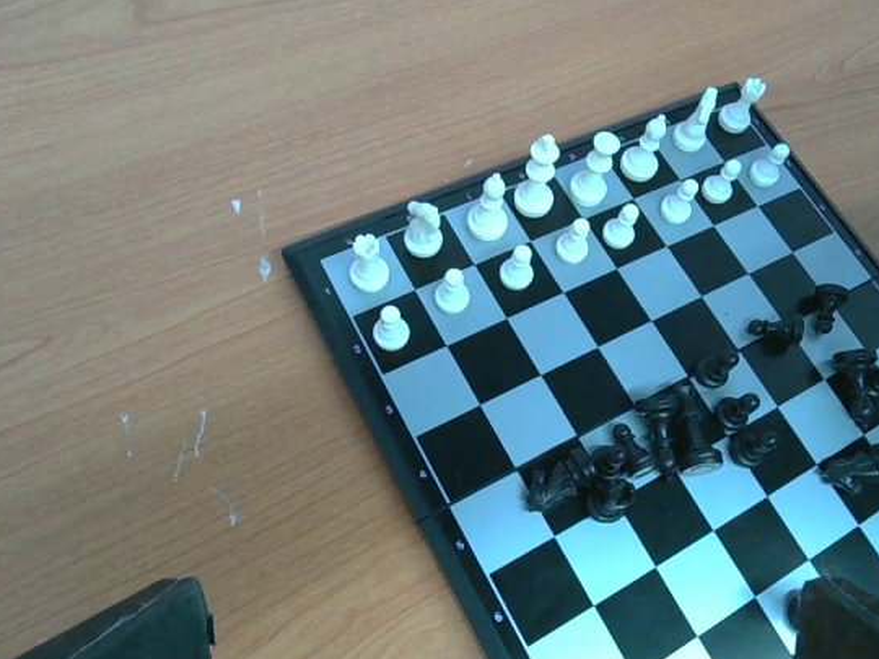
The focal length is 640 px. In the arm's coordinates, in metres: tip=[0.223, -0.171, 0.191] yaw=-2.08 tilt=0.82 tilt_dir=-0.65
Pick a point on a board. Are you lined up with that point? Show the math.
Board: pixel (638, 641)
Where the gripper would land if it went straight down: (436, 631)
Gap right in the image: about 0.080 m
Gap up in the image: about -0.004 m
Image right, in the arm's axes = (cos(yaw), sin(yaw)) = (cos(-2.08), sin(-2.08)) = (-0.487, -0.873)
Image up, in the arm's axes = (-sin(yaw), cos(yaw)) = (0.873, -0.487)
Move = gap right * image right + gap up * image up = 0.080 * (-0.487, -0.873) + (-0.004) * (0.873, -0.487) = (-0.042, -0.068) m
Target = tip + move = (0.223, -0.171) + (-0.042, -0.068) = (0.181, -0.239) m
Length of the move = sqrt((-0.042)^2 + (-0.068)^2) = 0.080 m
Lined up (within 0.02 m)? 0.080 >= 0.02, so no
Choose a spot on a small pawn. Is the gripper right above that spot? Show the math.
Small pawn: pixel (620, 231)
Where the gripper would land if it went straight down: (436, 631)
Gap right in the image: about 0.081 m
Gap up in the image: about 0.183 m
Image right, in the arm's axes = (cos(yaw), sin(yaw)) = (cos(-2.08), sin(-2.08)) = (-0.487, -0.873)
Image up, in the arm's axes = (-sin(yaw), cos(yaw)) = (0.873, -0.487)
Move = gap right * image right + gap up * image up = 0.081 * (-0.487, -0.873) + 0.183 * (0.873, -0.487) = (0.120, -0.160) m
Target = tip + move = (0.223, -0.171) + (0.120, -0.160) = (0.343, -0.331) m
Length of the move = sqrt(0.120^2 + (-0.160)^2) = 0.200 m
Lined up (within 0.02 m)? 0.200 >= 0.02, so no
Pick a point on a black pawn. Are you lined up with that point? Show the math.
Black pawn: pixel (751, 446)
Where the gripper would land if it went straight down: (436, 631)
Gap right in the image: about 0.134 m
Gap up in the image: about 0.076 m
Image right, in the arm's axes = (cos(yaw), sin(yaw)) = (cos(-2.08), sin(-2.08)) = (-0.487, -0.873)
Image up, in the arm's axes = (-sin(yaw), cos(yaw)) = (0.873, -0.487)
Move = gap right * image right + gap up * image up = 0.134 * (-0.487, -0.873) + 0.076 * (0.873, -0.487) = (0.001, -0.154) m
Target = tip + move = (0.223, -0.171) + (0.001, -0.154) = (0.224, -0.325) m
Length of the move = sqrt(0.001^2 + (-0.154)^2) = 0.154 m
Lined up (within 0.02 m)? 0.154 >= 0.02, so no
